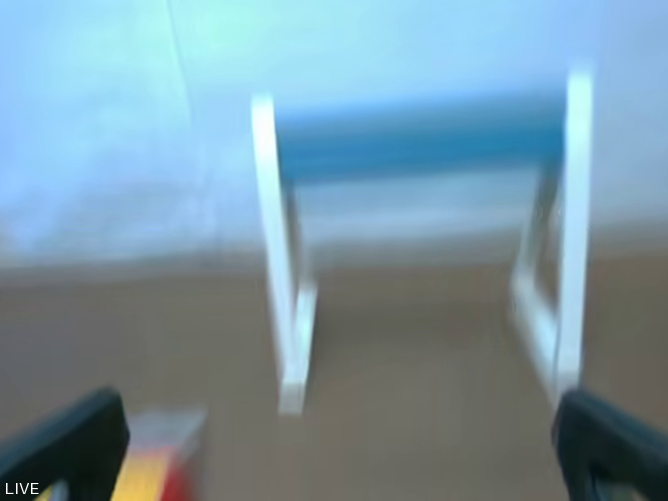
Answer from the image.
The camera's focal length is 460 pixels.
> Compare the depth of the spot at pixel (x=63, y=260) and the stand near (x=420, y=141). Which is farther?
spot at pixel (x=63, y=260)
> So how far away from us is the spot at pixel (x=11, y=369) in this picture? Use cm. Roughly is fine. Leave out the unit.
56
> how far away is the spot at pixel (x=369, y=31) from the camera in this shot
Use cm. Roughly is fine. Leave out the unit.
60
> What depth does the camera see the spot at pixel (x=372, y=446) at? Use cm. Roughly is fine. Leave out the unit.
42
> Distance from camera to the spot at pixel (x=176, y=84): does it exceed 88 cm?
No
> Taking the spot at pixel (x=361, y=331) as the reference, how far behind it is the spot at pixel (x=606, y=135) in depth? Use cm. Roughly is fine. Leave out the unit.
9
